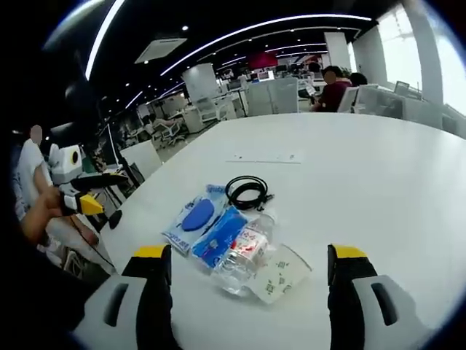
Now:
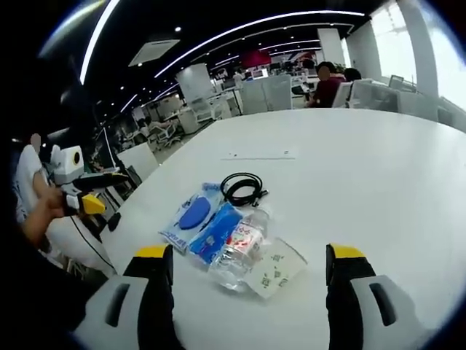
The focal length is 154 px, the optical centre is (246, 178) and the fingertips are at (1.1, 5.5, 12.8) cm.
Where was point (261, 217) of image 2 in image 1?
[266, 223]
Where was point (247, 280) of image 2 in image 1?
[250, 285]
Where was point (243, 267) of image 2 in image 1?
[247, 273]
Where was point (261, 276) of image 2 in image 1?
[265, 282]
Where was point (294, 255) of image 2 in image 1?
[299, 262]
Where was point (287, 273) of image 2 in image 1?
[292, 279]
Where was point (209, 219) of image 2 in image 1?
[213, 222]
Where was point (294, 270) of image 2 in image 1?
[298, 277]
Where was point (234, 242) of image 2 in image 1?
[239, 247]
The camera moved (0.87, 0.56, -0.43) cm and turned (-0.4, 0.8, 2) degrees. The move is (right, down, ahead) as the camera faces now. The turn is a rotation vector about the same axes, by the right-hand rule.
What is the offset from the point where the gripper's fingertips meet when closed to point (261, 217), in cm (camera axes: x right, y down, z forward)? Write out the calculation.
Match in image 1: (266, 223)
Lens distortion: small
Corrected for the turn = (266, 223) rotated by (0.4, -0.8, -2) degrees = (265, 221)
Shift in x = 265 - 261 = 4 px, too small to triangulate
Depth by eye ≈ 30.4 cm
Right of the camera = (x - centre x) × depth / focal length = (261 - 246) × 30.4 / 154 = 3.0 cm
Down from the camera = (y - centre y) × depth / focal length = (217 - 178) × 30.4 / 154 = 7.7 cm
Offset = (right, down, depth) - fingertips = (3.0, 7.7, 30.4) - (1.1, 5.5, 12.8) = (1.9, 2.2, 17.6) cm
Would the fingertips close on that exact spot? no
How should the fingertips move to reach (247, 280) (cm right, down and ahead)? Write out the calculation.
Match in image 1: (250, 285)
Lens distortion: too large to triangulate
Depth by eye ≈ 19.6 cm
Right of the camera ≈ 0.1 cm
Down from the camera ≈ 15.3 cm
Offset = (right, down, depth) - fingertips = (0.1, 15.3, 19.6) - (1.1, 5.5, 12.8) = (-1.0, 9.8, 6.8) cm
Would the fingertips close on that exact spot? no
